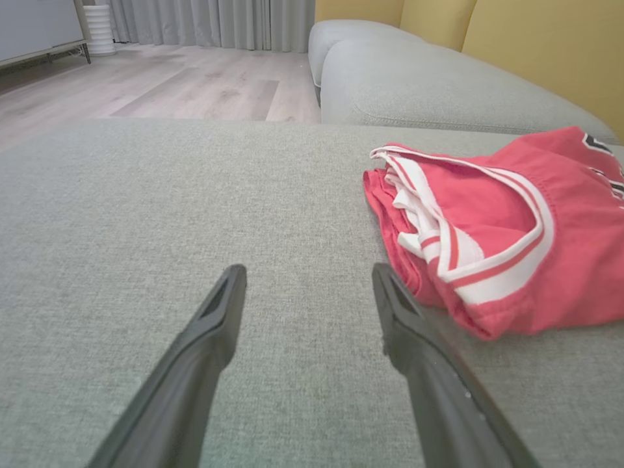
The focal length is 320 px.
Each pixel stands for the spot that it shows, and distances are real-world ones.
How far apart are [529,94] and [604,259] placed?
69.1 centimetres

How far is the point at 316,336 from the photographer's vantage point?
15.3 centimetres

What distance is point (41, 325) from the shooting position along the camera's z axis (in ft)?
0.487

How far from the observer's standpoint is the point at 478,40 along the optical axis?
1312mm

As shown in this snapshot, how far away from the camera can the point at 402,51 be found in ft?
3.341

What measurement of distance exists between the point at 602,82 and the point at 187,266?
3.246 feet

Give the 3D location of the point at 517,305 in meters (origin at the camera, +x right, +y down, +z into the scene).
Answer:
(0.087, 0.030, 0.133)

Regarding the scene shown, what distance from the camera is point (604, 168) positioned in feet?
0.717

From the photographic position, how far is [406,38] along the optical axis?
57.47 inches

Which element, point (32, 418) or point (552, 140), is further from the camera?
point (552, 140)

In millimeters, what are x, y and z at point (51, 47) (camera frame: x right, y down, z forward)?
(-1658, -1191, 1977)

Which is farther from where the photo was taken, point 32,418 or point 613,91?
point 613,91

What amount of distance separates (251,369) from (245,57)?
127.21 inches

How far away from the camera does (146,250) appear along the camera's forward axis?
0.190 metres

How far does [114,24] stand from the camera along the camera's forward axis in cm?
312.4

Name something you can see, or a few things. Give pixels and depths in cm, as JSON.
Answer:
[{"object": "yellow backrest", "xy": [606, 65], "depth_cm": 71.7}]

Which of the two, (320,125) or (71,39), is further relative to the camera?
(71,39)

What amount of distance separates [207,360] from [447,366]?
0.055m
